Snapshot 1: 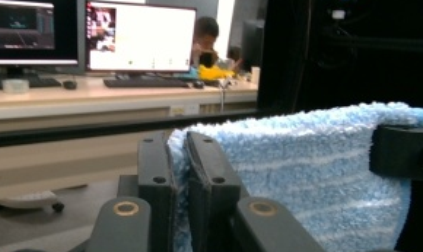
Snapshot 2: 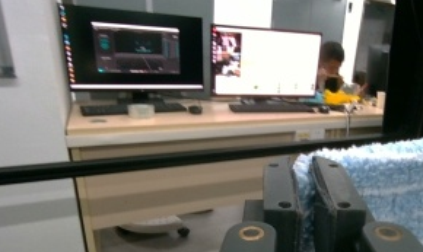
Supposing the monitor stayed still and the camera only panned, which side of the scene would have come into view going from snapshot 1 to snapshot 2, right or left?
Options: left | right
left
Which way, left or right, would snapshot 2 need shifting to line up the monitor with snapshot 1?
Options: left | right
left
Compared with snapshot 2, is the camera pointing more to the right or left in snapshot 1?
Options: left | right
right
